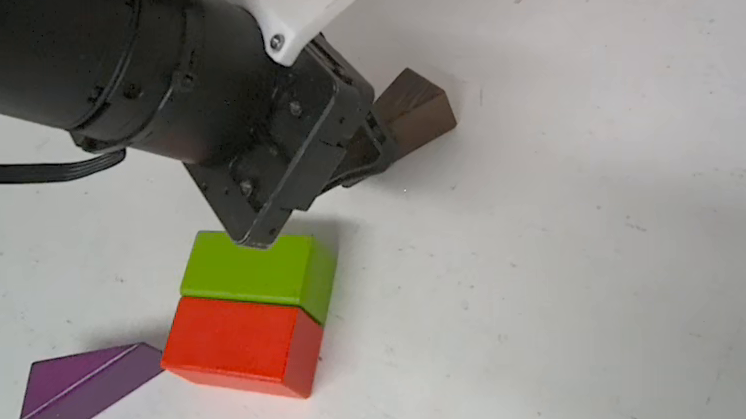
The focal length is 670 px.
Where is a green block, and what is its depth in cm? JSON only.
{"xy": [229, 272], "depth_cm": 30.0}
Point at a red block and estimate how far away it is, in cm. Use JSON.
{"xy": [249, 347], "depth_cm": 27.8}
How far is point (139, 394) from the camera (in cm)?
31.6
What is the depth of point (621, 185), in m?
0.297
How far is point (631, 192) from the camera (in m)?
0.295
